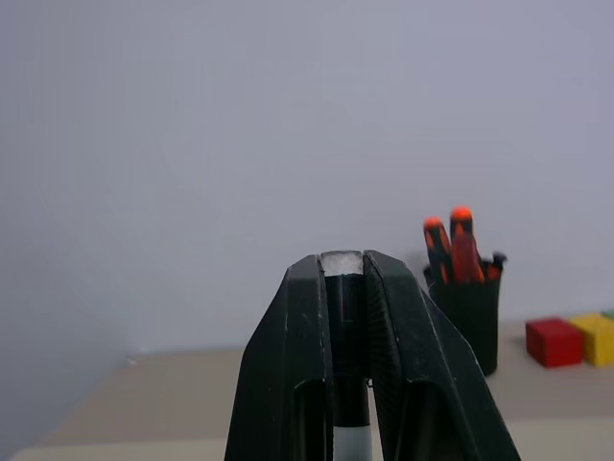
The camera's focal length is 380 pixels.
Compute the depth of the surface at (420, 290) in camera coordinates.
Maybe 2.9 inches.

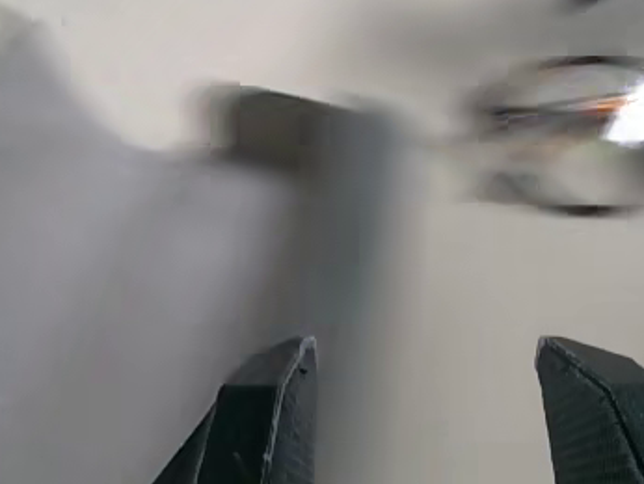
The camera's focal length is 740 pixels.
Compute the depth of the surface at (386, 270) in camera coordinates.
Maybe 7.4 inches.

